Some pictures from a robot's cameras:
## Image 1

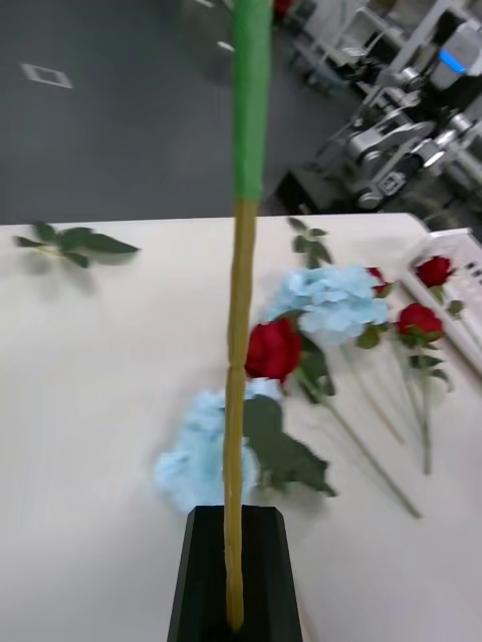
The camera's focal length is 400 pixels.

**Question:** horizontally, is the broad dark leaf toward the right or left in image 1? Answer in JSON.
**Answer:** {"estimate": "left"}

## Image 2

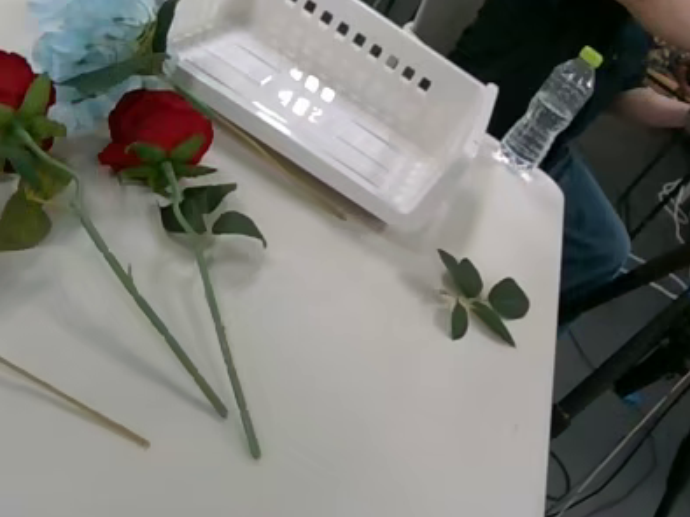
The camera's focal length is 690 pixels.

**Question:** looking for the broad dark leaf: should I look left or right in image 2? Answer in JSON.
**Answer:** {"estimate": "right"}

